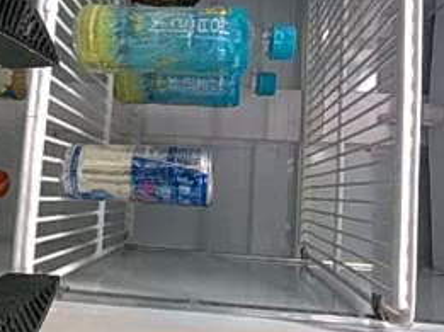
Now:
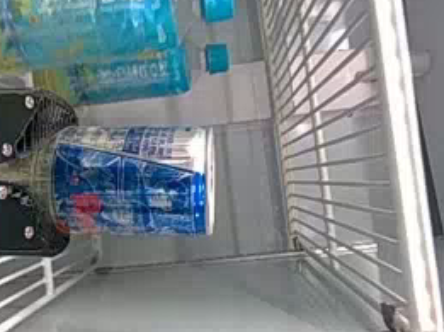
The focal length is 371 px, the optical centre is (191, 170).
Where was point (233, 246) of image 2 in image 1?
[247, 246]
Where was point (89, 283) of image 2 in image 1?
[120, 254]
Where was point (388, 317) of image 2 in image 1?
[376, 305]
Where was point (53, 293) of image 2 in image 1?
[100, 253]
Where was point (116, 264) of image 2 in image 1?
[142, 244]
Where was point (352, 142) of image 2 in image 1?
[368, 170]
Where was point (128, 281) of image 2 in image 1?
[155, 258]
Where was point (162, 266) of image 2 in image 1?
[183, 252]
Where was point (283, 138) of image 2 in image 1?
[307, 160]
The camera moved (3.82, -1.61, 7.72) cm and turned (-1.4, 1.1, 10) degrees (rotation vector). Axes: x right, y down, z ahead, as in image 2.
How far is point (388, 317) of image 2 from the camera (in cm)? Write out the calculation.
In image 1: (376, 305)
Lens distortion: small
Corrected for the turn = (376, 305) rotated by (1.4, -1.1, -10) degrees = (385, 261)
Disparity in y = 261 - 317 = -56 px
Pixels from centre = 261 - 170 = 91 px
Depth = (focal length * move down - pixels from centre * move ahead) / disparity = (371 * (-1.61) - 91 * 7.72) / (-56) = (-597.31 - 702.52) / (-56) = -1299.83 / (-56) = 23.2 cm
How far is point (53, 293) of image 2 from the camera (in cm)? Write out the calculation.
In image 1: (100, 253)
Lens distortion: small
Corrected for the turn = (100, 253) rotated by (1.4, -1.1, -10) degrees = (108, 259)
Disparity in x = 108 - 53 = 55 px
Pixels from centre = 108 - 191 = -83 px
Depth = (focal length * move right - pixels from centre * move ahead) / disparity = (371 * 3.82 - (-83) * 7.72) / 55 = (1417.22 - (-640.76)) / 55 = 2057.98 / 55 = 37.4 cm
